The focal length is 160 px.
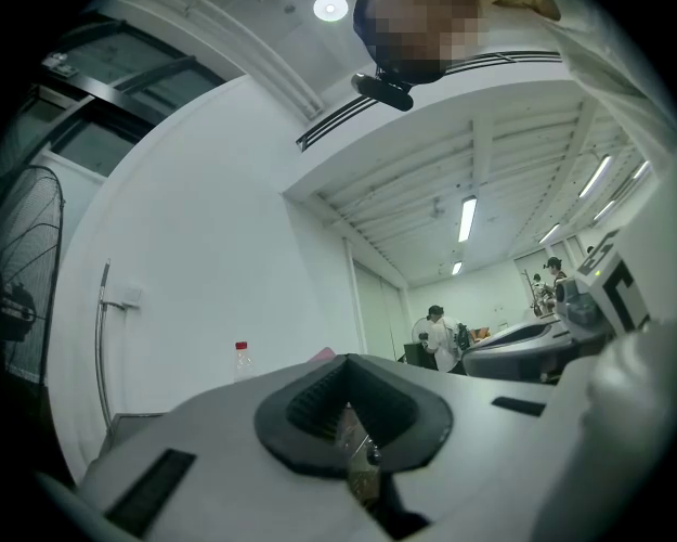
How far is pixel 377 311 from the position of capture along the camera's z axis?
122.80 inches

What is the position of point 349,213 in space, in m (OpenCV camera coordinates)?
(0.151, -0.823, 2.225)

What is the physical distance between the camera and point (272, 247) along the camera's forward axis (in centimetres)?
119.4

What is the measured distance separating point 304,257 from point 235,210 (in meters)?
0.713

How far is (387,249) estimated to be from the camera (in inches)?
135.74

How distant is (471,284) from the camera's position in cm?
452.9

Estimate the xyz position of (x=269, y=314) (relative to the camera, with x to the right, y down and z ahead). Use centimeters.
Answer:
(-45.2, 28.6, 99.9)

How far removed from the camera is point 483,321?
4.042m

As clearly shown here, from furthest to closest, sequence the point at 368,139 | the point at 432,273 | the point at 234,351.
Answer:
1. the point at 432,273
2. the point at 368,139
3. the point at 234,351

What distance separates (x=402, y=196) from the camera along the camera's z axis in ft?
6.612

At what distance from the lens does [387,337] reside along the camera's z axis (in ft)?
10.528

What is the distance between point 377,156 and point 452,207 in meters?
1.839

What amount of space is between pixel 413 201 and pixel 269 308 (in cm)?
225.1

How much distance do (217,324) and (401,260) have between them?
404.7 cm

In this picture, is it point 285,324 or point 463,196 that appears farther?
point 463,196

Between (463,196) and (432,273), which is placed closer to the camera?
(463,196)

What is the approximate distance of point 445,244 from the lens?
3.375 meters

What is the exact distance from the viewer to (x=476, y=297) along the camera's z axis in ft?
14.321

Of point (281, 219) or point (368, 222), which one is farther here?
point (368, 222)

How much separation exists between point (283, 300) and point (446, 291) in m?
5.594

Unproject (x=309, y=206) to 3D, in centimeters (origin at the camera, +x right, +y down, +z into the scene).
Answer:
(-33.9, -74.4, 178.8)

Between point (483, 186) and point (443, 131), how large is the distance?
101.5cm

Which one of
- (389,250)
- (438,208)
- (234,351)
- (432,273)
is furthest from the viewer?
(432,273)
